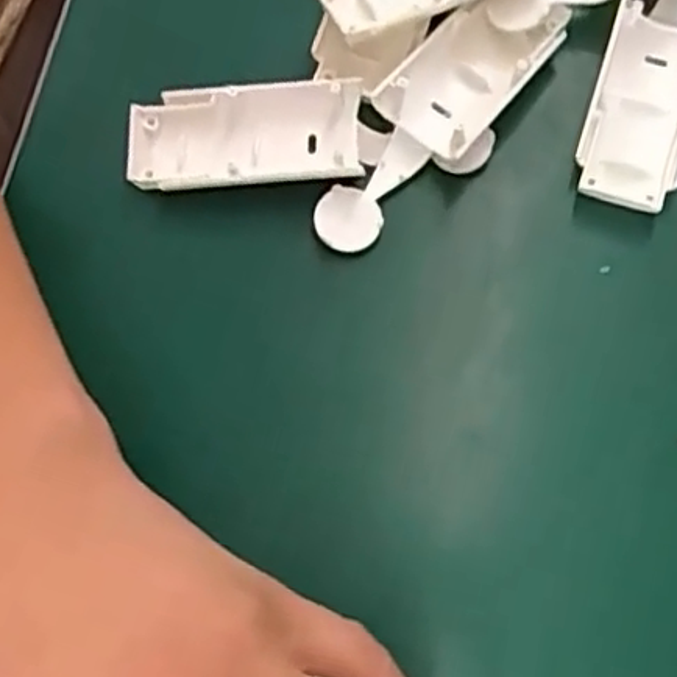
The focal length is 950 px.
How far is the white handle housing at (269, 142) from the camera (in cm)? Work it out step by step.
Edges: (127, 155), (384, 137)
Real span ≈ 9.6 cm
Span in pixels = √((384 − 127)² + (155 − 137)²) = 258 px
Depth = focal length × real span ÷ span in pixels = 950 × 9.6 ÷ 258 = 35.3 cm
